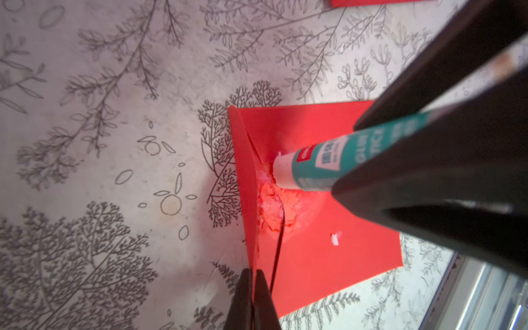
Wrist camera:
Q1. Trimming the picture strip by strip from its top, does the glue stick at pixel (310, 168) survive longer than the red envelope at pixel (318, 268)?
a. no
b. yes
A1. a

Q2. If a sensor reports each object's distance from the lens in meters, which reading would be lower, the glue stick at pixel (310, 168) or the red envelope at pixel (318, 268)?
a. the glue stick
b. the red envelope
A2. a

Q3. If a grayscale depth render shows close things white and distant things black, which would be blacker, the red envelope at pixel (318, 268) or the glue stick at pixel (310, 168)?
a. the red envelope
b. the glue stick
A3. a

